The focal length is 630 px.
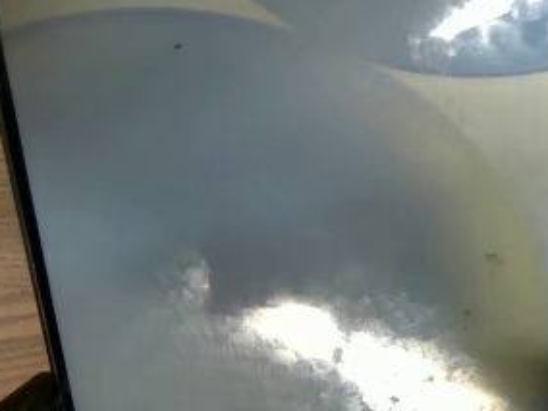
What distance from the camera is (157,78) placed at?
68mm

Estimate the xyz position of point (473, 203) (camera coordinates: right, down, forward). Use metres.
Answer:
(0.024, 0.000, 0.074)

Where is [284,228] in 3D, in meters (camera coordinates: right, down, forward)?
(0.001, 0.003, 0.077)

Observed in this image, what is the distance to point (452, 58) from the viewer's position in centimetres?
6.6

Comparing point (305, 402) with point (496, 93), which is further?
point (305, 402)

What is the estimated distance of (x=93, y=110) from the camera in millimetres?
71

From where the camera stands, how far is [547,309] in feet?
0.265

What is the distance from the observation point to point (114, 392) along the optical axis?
8.9 cm

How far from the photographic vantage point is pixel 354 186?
0.074 metres

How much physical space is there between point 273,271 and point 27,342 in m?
0.230

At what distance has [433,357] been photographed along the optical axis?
85 mm

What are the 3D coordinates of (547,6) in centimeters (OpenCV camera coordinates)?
(2.8, -2.0, 6.3)

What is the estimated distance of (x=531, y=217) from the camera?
0.245 ft

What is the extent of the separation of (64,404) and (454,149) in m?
0.063

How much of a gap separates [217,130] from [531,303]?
0.046 meters

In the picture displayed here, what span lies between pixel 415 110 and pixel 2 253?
221 mm

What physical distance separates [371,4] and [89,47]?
30mm

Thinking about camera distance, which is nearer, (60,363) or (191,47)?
(191,47)

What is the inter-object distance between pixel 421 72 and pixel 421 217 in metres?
0.018

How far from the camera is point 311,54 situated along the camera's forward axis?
66 millimetres
